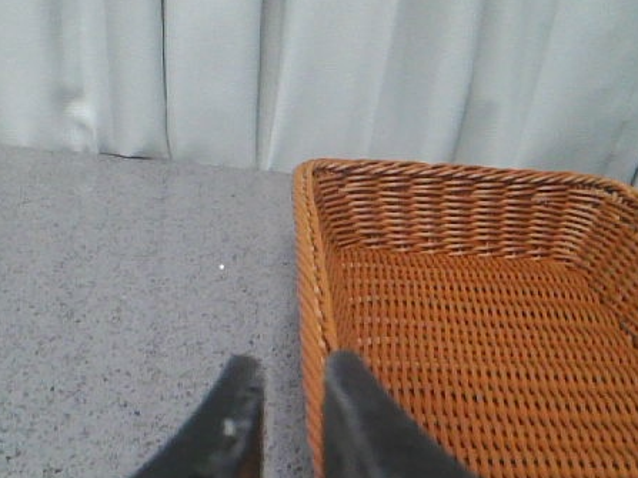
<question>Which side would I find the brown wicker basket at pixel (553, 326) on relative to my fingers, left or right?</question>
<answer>The lateral correction needed for the brown wicker basket at pixel (553, 326) is to the right.</answer>
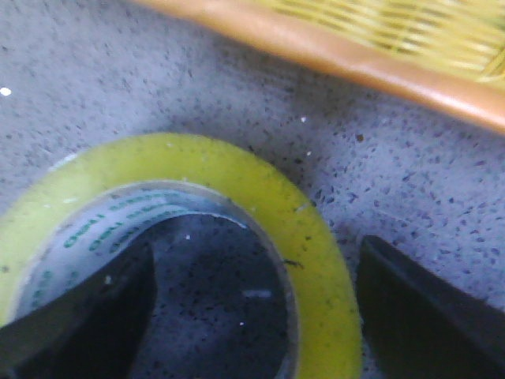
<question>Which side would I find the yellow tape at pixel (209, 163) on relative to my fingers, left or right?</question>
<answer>The lateral correction needed for the yellow tape at pixel (209, 163) is to the left.</answer>
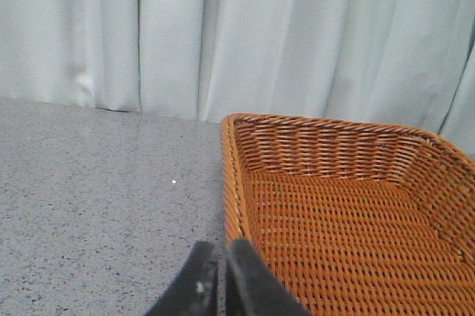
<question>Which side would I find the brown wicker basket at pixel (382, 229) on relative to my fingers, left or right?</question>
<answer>The lateral correction needed for the brown wicker basket at pixel (382, 229) is to the right.</answer>
